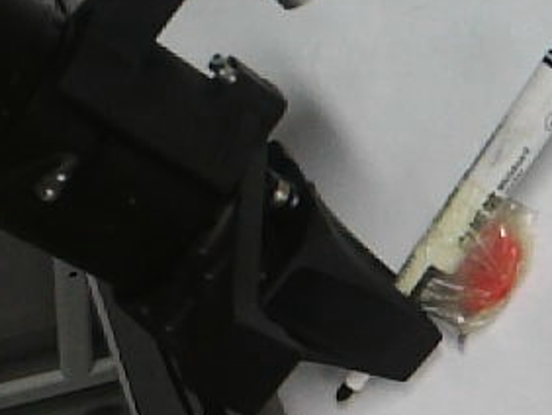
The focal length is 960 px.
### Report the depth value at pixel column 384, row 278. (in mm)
around 283 millimetres

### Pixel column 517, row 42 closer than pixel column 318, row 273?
nope

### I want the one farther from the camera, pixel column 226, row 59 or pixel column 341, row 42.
pixel column 341, row 42

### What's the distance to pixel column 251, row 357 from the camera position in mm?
around 263 millimetres

